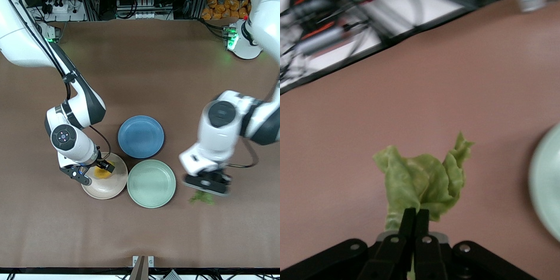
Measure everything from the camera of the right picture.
Question: depth from camera for the spot at [421, 210]
A rough figure will do.
Answer: 16 centimeters

Question: Which is farther away in this picture, the spot at [297, 208] or the lettuce at pixel [423, 181]?
Answer: the spot at [297, 208]

Question: Which is closer to the camera if you compare the spot at [403, 122] and the spot at [380, 240]?
Answer: the spot at [380, 240]

